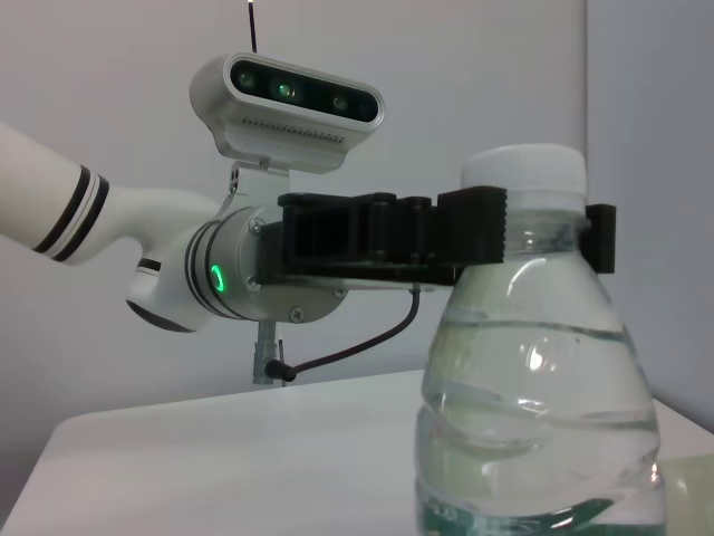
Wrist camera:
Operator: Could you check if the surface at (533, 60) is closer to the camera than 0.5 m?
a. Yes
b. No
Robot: b.
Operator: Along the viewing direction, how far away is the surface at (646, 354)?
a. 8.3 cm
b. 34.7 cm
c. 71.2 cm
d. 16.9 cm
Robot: c.
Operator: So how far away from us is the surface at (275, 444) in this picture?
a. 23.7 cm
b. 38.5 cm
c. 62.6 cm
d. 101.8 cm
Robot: c.
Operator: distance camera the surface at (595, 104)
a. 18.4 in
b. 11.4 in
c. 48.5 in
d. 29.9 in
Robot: d.
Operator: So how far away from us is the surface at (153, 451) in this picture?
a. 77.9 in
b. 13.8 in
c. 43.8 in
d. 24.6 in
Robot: d.
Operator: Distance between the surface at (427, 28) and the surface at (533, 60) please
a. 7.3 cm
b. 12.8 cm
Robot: b.
